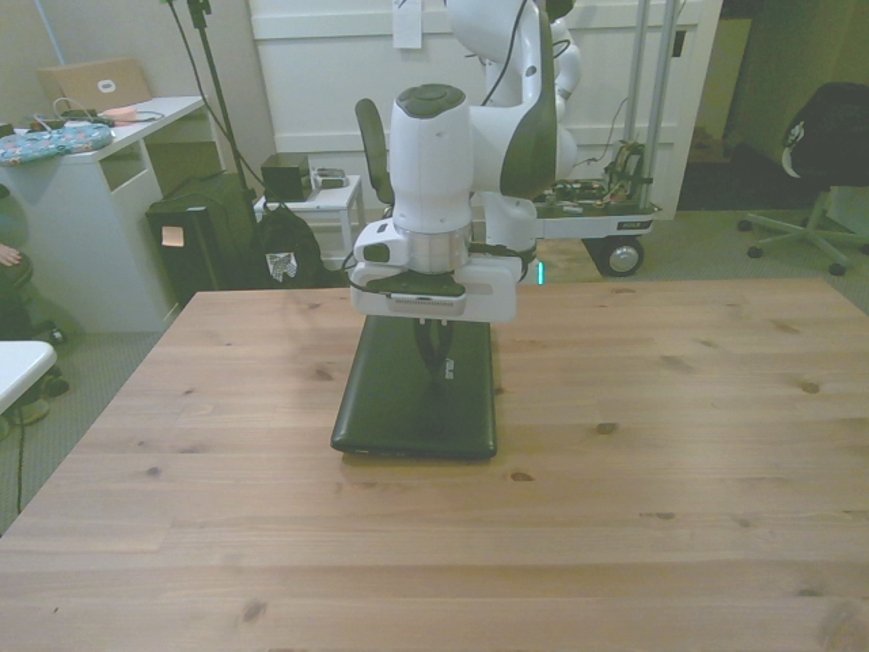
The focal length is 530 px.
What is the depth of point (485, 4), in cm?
64.7
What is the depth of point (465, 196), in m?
0.554
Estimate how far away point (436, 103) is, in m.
0.500
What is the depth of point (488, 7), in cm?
64.7
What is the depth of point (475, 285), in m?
0.611
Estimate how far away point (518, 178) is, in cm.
57.7
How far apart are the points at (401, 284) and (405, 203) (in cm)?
11.0
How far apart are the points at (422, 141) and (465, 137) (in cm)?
4.4
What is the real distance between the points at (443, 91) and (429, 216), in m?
0.119
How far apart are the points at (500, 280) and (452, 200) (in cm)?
11.1
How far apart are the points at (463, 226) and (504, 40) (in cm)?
26.6
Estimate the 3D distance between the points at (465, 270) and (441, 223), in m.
0.072
